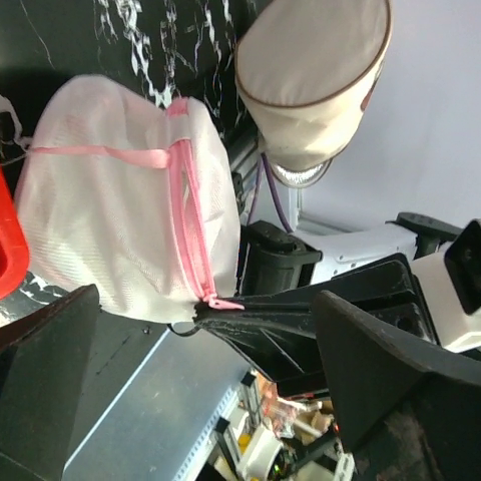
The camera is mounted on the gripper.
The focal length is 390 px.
Operator: Q: how far are the fingertips from the laundry bag at (309, 57)? A rough figure will do. Tell me briefly.
Robot: About 33 centimeters.
